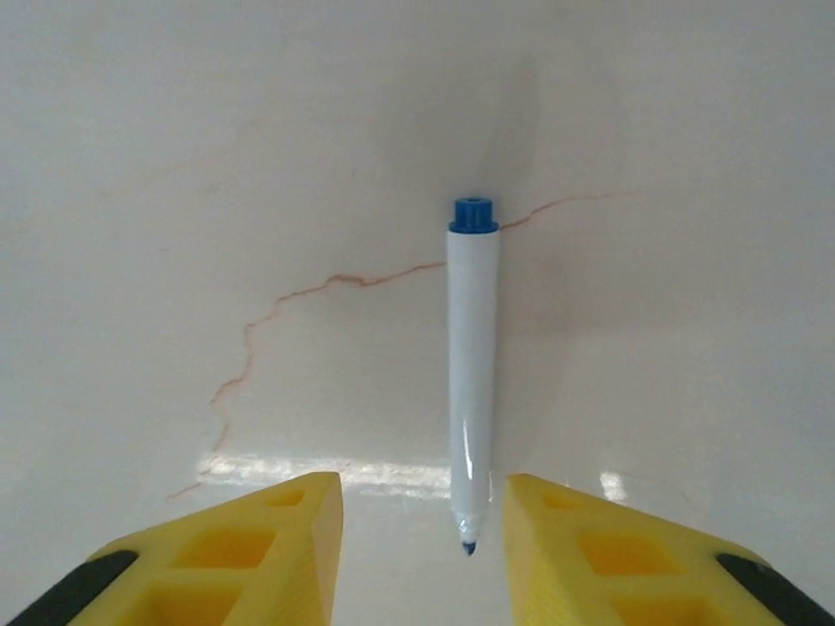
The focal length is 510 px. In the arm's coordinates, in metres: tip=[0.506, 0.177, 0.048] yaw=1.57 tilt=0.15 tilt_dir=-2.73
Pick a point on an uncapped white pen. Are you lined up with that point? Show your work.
Uncapped white pen: at (472, 378)
Where the gripper would land: (429, 417)
Offset right in the image ≈ 0.009 m
Offset up in the image ≈ 0.012 m
Image right, in the arm's axes = (cos(yaw), sin(yaw)) = (cos(1.57), sin(1.57)) = (0.001, 1.000)
Image up, in the arm's axes = (-sin(yaw), cos(yaw)) = (-1.000, 0.001)
Move = offset right × image right + offset up × image up = 0.009 × (0.001, 1.000) + 0.012 × (-1.000, 0.001) = (-0.012, 0.009) m
Target = tip + move = (0.506, 0.177) + (-0.012, 0.009) = (0.494, 0.186) m
Distance to move = √((-0.012)² + 0.009²) = 0.015 m
Lined up (within 0.02 m)? 0.015 < 0.02, so yes
